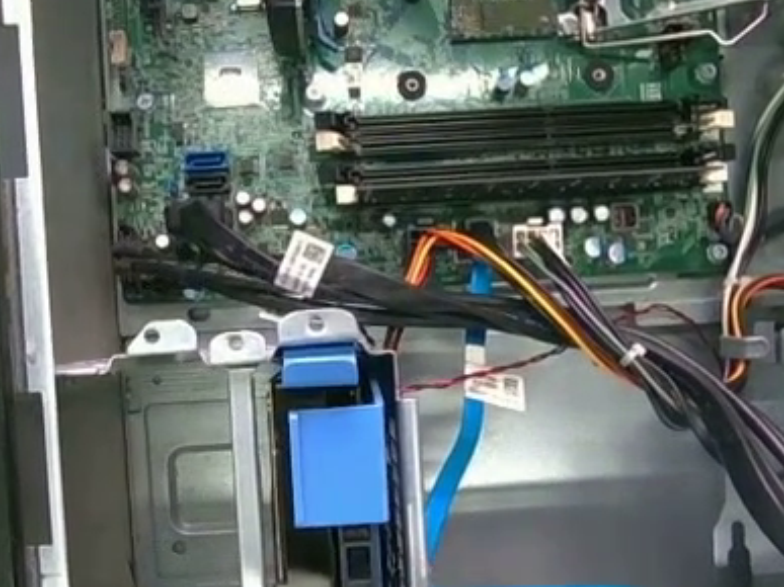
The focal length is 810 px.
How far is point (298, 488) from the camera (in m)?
0.176
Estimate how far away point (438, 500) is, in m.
0.268
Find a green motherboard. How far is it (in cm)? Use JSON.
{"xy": [363, 118], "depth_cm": 31.3}
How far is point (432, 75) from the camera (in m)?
0.319
